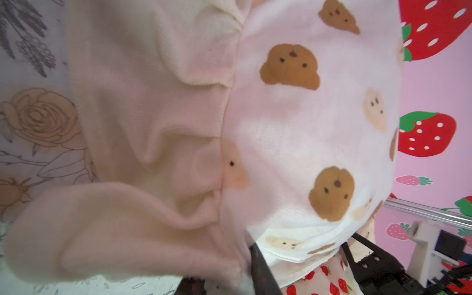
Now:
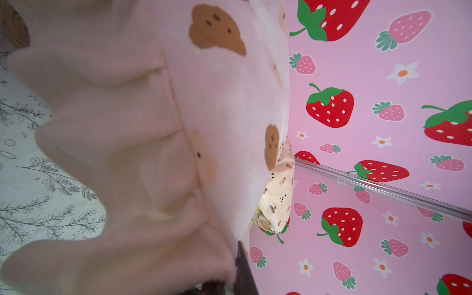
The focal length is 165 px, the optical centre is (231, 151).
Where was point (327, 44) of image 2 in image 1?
[412, 64]
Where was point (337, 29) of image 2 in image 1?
[430, 44]
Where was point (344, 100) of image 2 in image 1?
[439, 125]
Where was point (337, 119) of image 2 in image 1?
[426, 147]
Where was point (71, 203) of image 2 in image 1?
out of view
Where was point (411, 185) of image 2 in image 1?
out of view
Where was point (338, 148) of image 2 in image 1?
[427, 180]
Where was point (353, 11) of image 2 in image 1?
[459, 20]
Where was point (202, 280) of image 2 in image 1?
moved
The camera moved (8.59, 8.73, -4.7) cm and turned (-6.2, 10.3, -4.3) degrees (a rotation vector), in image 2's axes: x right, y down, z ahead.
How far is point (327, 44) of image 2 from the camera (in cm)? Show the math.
In image 1: (412, 64)
Lens distortion: small, but non-square pixels can throw off triangulation
Estimated depth ~ 48.9 cm
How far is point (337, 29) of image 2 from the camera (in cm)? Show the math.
In image 1: (430, 44)
Lens distortion: small, but non-square pixels can throw off triangulation
Estimated depth ~ 45.0 cm
